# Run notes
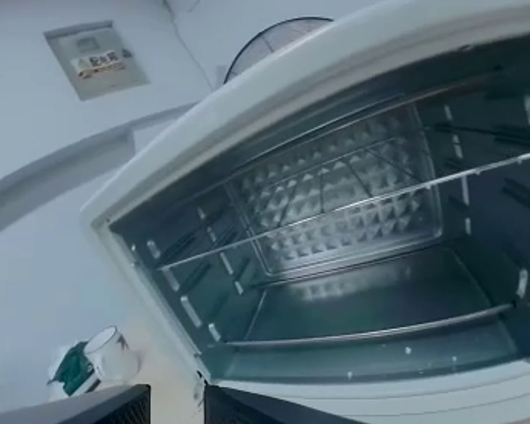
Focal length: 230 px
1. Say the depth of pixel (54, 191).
32.7 in, roughly.
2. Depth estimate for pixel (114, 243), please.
6.7 in from the camera.
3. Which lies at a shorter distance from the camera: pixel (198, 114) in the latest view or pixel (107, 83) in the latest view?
Pixel (198, 114) in the latest view is in front.
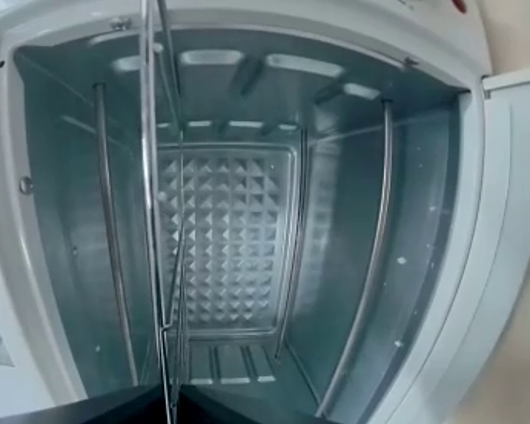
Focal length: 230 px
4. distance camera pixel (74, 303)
It's 3.4 in away.
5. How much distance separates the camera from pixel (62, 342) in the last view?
Pixel (62, 342) in the last view sits about 2.7 in away.
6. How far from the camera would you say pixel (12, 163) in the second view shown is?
Approximately 2.2 in.
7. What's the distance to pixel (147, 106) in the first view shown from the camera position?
About 45.8 in from the camera.
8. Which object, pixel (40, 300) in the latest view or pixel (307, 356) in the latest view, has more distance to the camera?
The more distant is pixel (307, 356) in the latest view.
